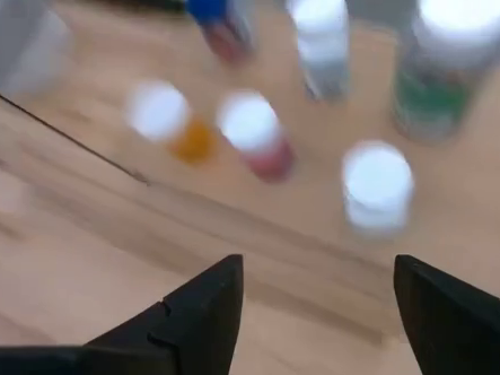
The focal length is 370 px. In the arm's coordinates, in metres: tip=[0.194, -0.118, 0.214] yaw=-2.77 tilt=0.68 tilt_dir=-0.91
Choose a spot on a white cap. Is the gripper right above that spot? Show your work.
White cap: pixel (159, 111)
Spot straight below the gripper: (357, 298)
Gap right in the image ≈ -0.137 m
Gap up in the image ≈ 0.135 m
Image right, in the arm's axes = (cos(yaw), sin(yaw)) = (cos(-2.77), sin(-2.77)) = (-0.932, -0.363)
Image up, in the arm's axes = (-sin(yaw), cos(yaw)) = (0.363, -0.932)
Move = gap right × image right + gap up × image up = -0.137 × (-0.932, -0.363) + 0.135 × (0.363, -0.932) = (0.177, -0.076) m
Goal = tip + move = (0.194, -0.118) + (0.177, -0.076) = (0.371, -0.194) m
Length of the move = √(0.177² + (-0.076)²) = 0.193 m
Lined up (within 0.02 m)? 0.193 ≥ 0.02, so no
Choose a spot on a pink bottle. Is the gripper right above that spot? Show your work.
Pink bottle: pixel (247, 120)
Spot straight below the gripper: (357, 298)
Gap right in the image ≈ -0.063 m
Gap up in the image ≈ 0.114 m
Image right, in the arm's axes = (cos(yaw), sin(yaw)) = (cos(-2.77), sin(-2.77)) = (-0.932, -0.363)
Image up, in the arm's axes = (-sin(yaw), cos(yaw)) = (0.363, -0.932)
Move = gap right × image right + gap up × image up = -0.063 × (-0.932, -0.363) + 0.114 × (0.363, -0.932) = (0.100, -0.083) m
Goal = tip + move = (0.194, -0.118) + (0.100, -0.083) = (0.294, -0.201) m
Length of the move = √(0.100² + (-0.083)²) = 0.130 m
Lined up (within 0.02 m)? 0.130 ≥ 0.02, so no
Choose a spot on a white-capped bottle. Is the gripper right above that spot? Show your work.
White-capped bottle: pixel (312, 23)
Spot straight below the gripper: (357, 298)
Gap right in the image ≈ -0.017 m
Gap up in the image ≈ 0.183 m
Image right, in the arm's axes = (cos(yaw), sin(yaw)) = (cos(-2.77), sin(-2.77)) = (-0.932, -0.363)
Image up, in the arm's axes = (-sin(yaw), cos(yaw)) = (0.363, -0.932)
Move = gap right × image right + gap up × image up = -0.017 × (-0.932, -0.363) + 0.183 × (0.363, -0.932) = (0.082, -0.164) m
Goal = tip + move = (0.194, -0.118) + (0.082, -0.164) = (0.276, -0.282) m
Length of the move = √(0.082² + (-0.164)²) = 0.183 m
Lined up (within 0.02 m)? 0.183 ≥ 0.02, so no
